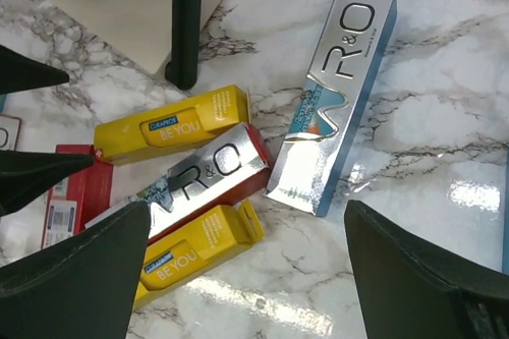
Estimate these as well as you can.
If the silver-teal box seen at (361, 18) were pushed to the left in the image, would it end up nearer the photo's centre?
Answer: yes
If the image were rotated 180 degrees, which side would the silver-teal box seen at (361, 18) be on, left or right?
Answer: left
